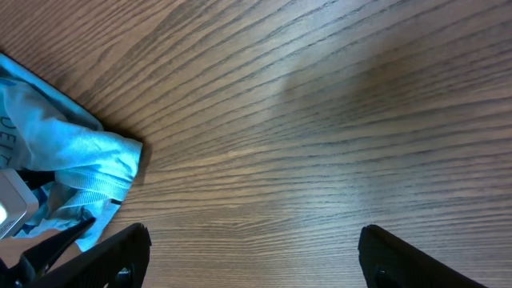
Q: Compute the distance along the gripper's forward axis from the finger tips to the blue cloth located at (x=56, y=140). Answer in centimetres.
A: 14.6 cm
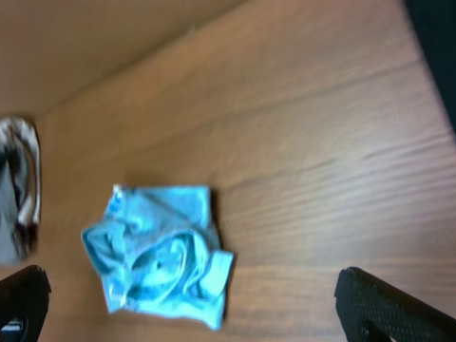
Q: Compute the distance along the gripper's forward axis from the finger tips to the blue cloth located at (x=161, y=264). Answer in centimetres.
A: 26.8 cm
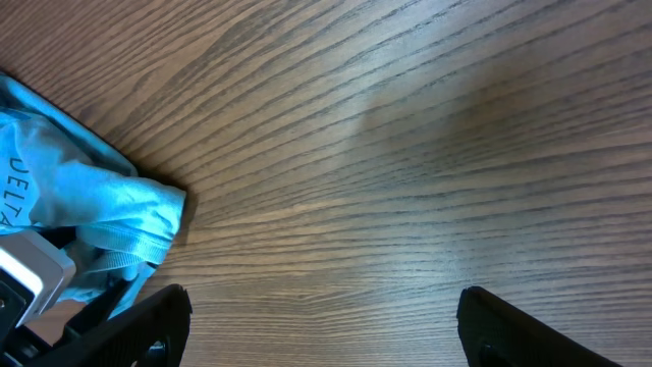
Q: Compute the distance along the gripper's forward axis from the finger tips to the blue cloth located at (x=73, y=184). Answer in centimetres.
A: 14.0 cm
